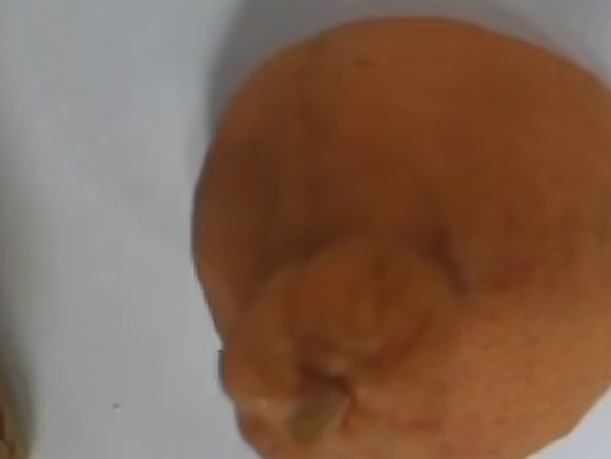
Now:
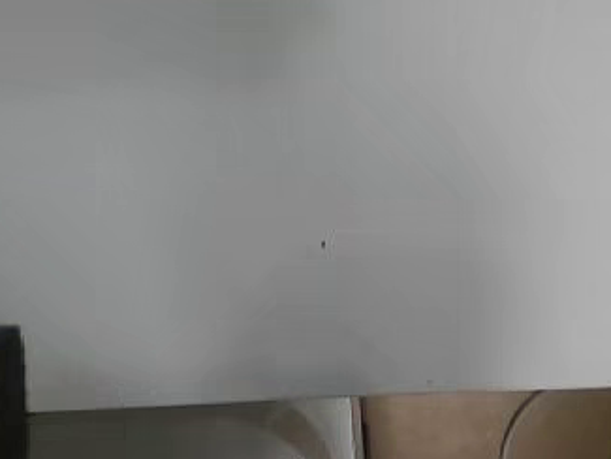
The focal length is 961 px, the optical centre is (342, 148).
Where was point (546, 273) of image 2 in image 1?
out of view
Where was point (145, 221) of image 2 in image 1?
out of view
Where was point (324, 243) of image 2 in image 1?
out of view
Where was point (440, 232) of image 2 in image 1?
out of view
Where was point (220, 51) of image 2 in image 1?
out of view
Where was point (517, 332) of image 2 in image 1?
out of view
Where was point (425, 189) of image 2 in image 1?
out of view
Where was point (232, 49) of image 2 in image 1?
out of view
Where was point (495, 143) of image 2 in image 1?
out of view
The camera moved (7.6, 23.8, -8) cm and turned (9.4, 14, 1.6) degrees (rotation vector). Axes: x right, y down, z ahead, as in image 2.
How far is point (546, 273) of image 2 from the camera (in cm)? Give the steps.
Match in image 1: out of view, so can't triangulate
Depth by eye ≈ 31.6 cm
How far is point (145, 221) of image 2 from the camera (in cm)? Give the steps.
Match in image 1: out of view, so can't triangulate
Depth by eye ≈ 31.8 cm
